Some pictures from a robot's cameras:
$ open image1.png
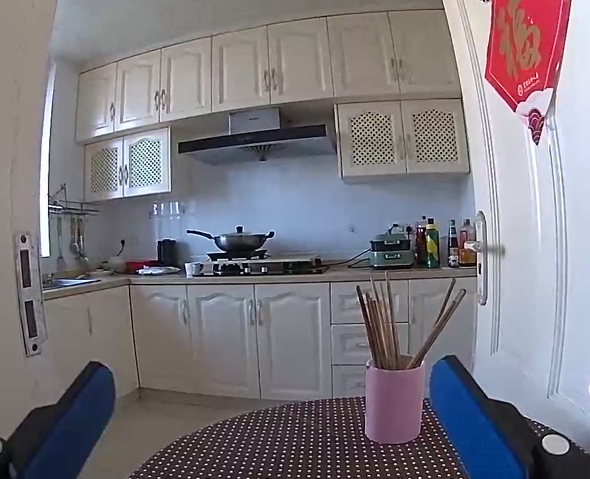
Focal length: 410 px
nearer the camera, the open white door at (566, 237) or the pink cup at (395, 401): the pink cup
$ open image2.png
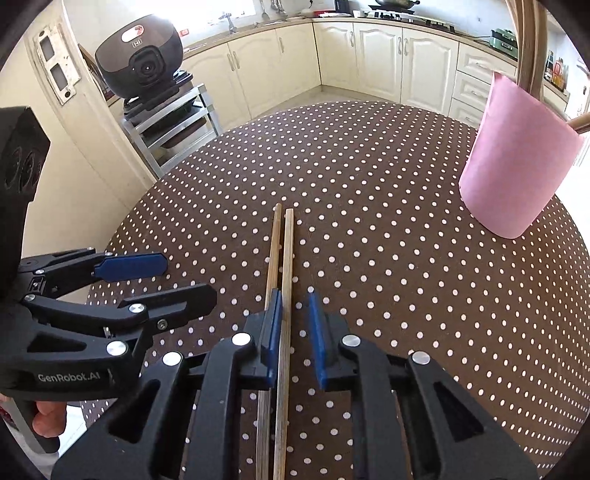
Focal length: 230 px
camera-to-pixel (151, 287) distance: 0.5 ft
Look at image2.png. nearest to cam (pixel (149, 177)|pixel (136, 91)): pixel (149, 177)
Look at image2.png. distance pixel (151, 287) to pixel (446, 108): 6.0 ft
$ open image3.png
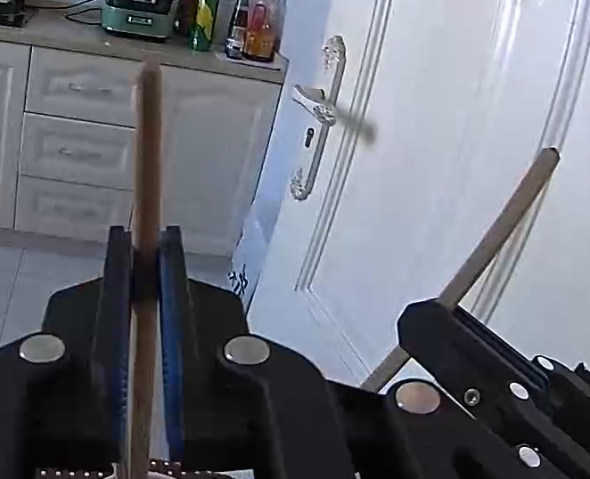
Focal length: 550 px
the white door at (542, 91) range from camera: 1.5 ft
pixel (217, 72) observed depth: 5.4 ft
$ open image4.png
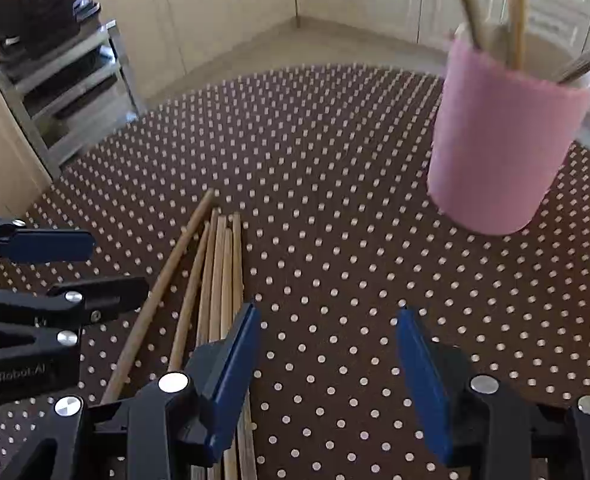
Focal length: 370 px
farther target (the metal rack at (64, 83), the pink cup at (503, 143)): the metal rack
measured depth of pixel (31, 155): 1.1 ft
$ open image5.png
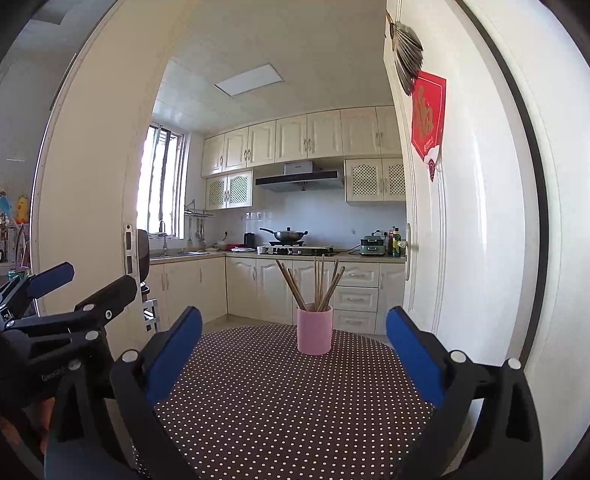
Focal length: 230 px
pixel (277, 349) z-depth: 1.7 ft
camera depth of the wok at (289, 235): 7.9 ft
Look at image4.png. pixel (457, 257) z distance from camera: 0.7 ft
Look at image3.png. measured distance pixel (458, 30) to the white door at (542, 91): 0.5 ft
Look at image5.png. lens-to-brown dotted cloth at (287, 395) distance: 1.1 ft
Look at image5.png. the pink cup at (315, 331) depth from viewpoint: 1.6 ft
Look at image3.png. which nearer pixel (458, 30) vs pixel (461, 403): pixel (461, 403)
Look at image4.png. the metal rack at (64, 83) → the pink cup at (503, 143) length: 3.0 ft
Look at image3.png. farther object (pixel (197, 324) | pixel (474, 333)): pixel (474, 333)
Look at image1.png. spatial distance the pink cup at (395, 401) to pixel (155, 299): 6.5 ft
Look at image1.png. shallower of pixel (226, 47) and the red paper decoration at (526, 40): the red paper decoration at (526, 40)
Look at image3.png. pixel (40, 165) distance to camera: 5.3 ft
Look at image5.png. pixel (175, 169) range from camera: 8.1 ft
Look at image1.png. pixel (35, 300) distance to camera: 1.3 ft
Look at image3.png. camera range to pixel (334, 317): 2.5 ft
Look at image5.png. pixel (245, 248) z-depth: 8.8 ft
